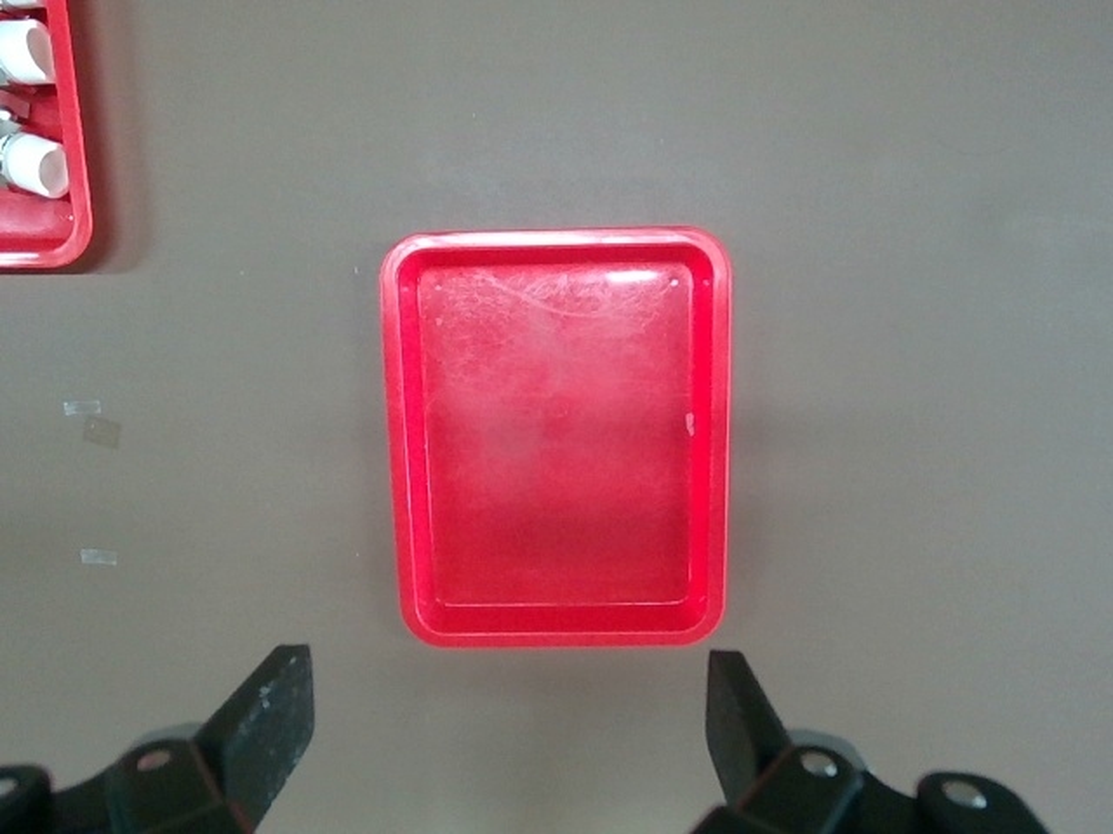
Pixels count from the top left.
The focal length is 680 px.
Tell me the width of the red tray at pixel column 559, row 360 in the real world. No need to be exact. 26 centimetres.
